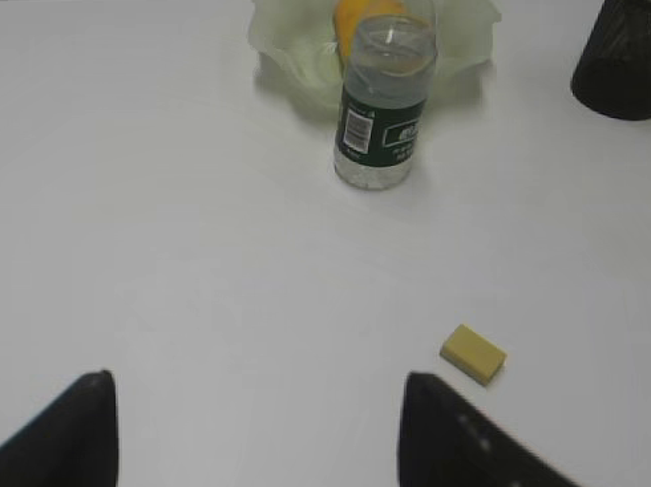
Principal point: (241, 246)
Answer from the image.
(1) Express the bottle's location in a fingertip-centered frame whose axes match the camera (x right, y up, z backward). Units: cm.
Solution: (9.2, 15.8, -28.7)
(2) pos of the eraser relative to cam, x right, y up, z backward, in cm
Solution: (13.2, -6.1, -38.2)
